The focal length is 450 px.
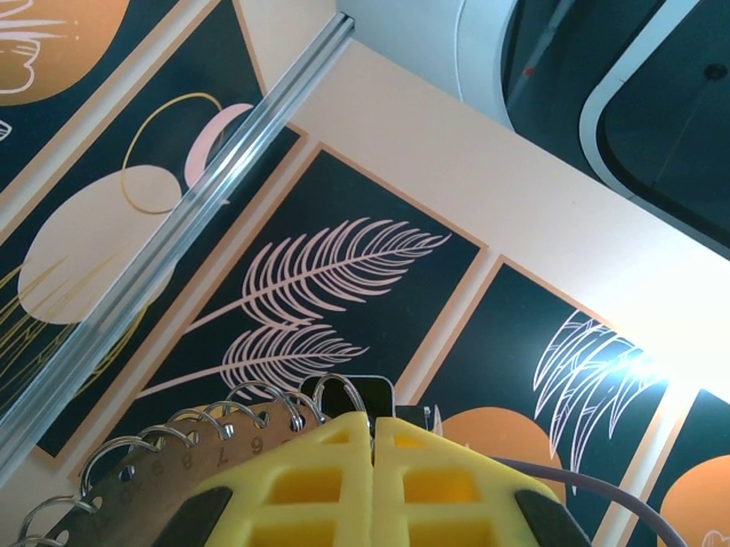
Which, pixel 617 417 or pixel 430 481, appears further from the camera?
pixel 617 417

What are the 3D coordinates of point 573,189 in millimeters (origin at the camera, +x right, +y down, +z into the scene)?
(346, -142, 739)

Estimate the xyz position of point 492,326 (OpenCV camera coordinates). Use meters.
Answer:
(0.199, 0.078, 0.692)

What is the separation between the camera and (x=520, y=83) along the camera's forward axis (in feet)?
7.575

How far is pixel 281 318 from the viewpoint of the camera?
69.1 centimetres

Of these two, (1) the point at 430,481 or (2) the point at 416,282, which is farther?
(2) the point at 416,282

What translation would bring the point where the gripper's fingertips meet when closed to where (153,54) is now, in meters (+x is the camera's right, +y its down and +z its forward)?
(-0.227, -0.274, 0.388)

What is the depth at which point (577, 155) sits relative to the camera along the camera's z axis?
91.68 inches

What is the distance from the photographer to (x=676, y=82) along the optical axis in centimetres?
227.6

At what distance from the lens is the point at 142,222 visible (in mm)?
636

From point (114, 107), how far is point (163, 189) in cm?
16.9

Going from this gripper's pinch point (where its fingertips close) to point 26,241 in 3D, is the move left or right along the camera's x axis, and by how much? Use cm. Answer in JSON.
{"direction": "left", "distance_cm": 36.0}

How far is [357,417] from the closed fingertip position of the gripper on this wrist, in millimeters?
10

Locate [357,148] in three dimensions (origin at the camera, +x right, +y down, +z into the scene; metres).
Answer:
(-0.009, -0.212, 0.750)

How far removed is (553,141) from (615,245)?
1.855 meters

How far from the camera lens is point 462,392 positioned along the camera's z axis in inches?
26.45

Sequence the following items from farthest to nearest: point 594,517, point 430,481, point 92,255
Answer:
point 594,517 → point 92,255 → point 430,481

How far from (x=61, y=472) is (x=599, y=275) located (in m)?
0.855

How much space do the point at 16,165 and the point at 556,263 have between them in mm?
701

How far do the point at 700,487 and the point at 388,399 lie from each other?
27.66 inches

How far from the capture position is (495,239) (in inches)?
28.37

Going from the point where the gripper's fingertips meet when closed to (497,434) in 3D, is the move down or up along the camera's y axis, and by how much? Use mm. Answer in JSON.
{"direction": "down", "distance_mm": 199}

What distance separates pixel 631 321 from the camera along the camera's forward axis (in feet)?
2.283

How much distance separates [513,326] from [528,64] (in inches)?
81.10

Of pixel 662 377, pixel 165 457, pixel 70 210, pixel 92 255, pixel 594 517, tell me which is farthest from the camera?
pixel 662 377

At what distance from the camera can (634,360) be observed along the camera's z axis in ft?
2.245

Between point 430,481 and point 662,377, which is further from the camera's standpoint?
point 662,377
